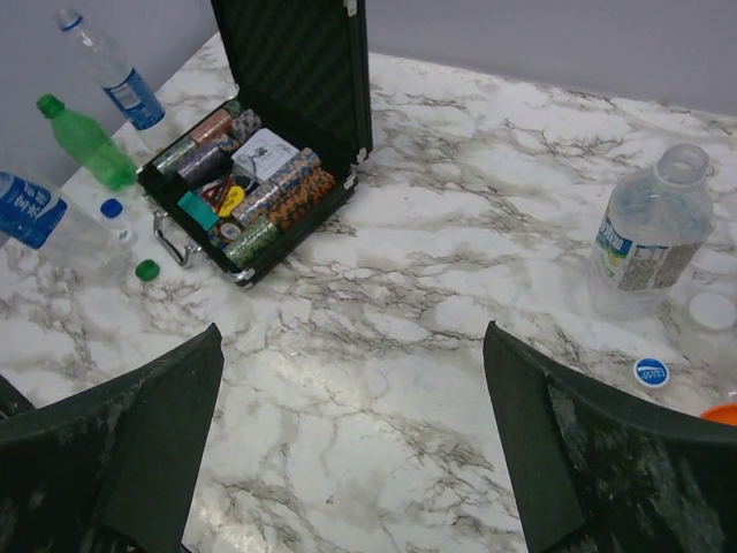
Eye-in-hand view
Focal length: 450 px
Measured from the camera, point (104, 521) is 3.2 inches away.
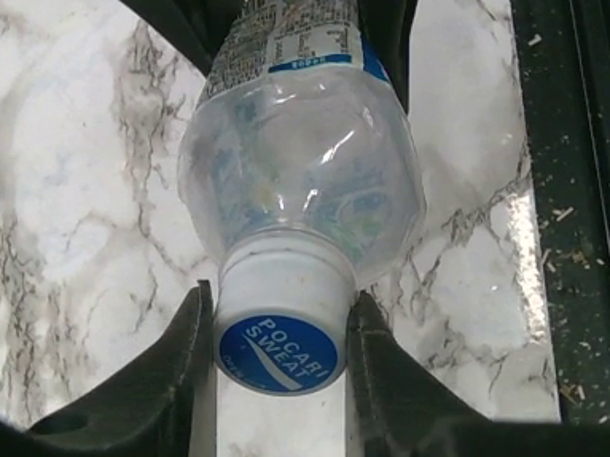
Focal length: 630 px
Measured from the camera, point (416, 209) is 6.5 inches away.
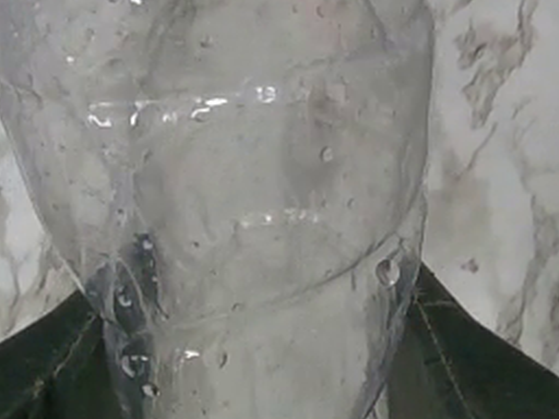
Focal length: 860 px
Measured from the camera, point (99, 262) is 3.6 inches away.
